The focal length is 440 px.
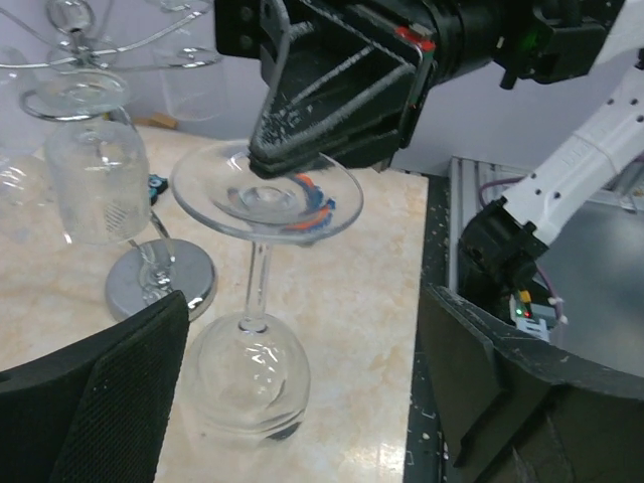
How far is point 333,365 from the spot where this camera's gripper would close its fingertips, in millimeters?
402

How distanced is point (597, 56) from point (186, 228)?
1.816 ft

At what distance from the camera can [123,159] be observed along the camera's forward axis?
308mm

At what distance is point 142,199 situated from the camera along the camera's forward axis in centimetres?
34.1

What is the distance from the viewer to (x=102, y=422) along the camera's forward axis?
82 millimetres

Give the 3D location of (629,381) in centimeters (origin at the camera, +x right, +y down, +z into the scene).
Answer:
(5.1, 2.4, 7.4)

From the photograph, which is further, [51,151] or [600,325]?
[600,325]

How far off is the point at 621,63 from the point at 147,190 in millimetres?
696

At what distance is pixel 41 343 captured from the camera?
519mm

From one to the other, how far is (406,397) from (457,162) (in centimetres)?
48.1

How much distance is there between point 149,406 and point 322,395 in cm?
42.1

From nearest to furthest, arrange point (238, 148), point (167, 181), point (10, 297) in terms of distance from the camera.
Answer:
point (238, 148) < point (10, 297) < point (167, 181)

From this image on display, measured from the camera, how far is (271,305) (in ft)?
1.908

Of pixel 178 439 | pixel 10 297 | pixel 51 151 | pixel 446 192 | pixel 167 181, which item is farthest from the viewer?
pixel 446 192

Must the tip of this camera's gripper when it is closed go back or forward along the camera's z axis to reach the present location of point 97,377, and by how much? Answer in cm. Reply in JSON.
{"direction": "back", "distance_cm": 6.9}

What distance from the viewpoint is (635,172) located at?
765mm

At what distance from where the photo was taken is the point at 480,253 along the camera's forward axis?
522 mm

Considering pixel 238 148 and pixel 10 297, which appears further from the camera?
pixel 10 297

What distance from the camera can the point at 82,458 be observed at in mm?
74

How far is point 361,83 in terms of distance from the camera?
19.8 centimetres

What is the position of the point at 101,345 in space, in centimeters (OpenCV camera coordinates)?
(-4.8, 2.3, 9.3)

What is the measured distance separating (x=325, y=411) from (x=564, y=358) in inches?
17.28

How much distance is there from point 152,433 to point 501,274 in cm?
48.2

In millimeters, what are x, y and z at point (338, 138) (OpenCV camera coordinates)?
(7, -44, 187)

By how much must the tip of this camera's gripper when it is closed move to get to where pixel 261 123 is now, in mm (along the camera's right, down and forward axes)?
(-20, -68, 27)

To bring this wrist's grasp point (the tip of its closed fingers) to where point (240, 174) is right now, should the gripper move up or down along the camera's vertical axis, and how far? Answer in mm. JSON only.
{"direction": "up", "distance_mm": 46}
